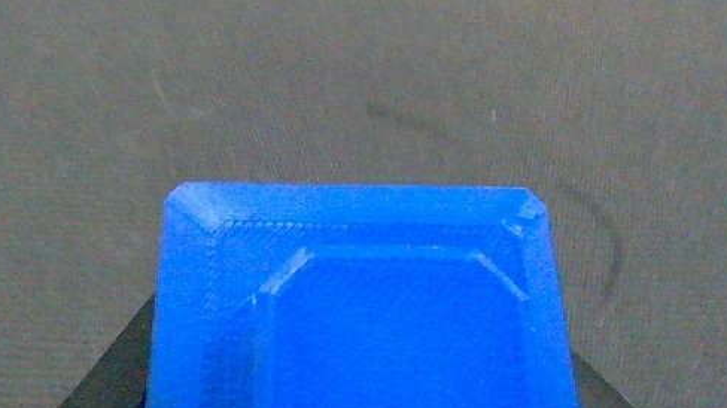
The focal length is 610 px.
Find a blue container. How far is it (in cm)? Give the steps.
Location: (358, 341)
Endpoints: (154, 340), (566, 340)
Size in pixels = 566 − 154 = 412 px
Real size ≈ 4.4 cm
Depth = focal length × real size / size in pixels = 610 × 4.4 / 412 = 6.5 cm
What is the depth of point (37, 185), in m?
0.22
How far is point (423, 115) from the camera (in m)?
0.24
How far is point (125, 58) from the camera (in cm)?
25.4
